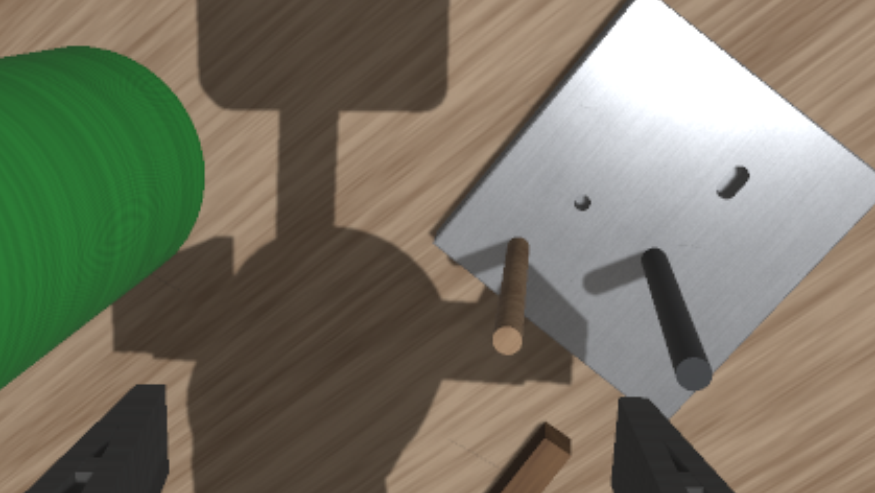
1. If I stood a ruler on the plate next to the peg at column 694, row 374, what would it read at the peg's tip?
68mm
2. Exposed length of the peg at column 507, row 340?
62mm
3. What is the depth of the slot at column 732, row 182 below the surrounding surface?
9mm
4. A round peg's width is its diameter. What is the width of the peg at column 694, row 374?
6mm
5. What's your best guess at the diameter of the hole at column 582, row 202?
4mm
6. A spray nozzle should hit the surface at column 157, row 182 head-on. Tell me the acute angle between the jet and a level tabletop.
0°
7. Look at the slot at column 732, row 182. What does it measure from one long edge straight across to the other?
5mm
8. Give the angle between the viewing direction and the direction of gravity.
17°
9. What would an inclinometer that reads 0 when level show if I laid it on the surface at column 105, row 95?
90°
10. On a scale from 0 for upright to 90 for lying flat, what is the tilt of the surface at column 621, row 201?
90°
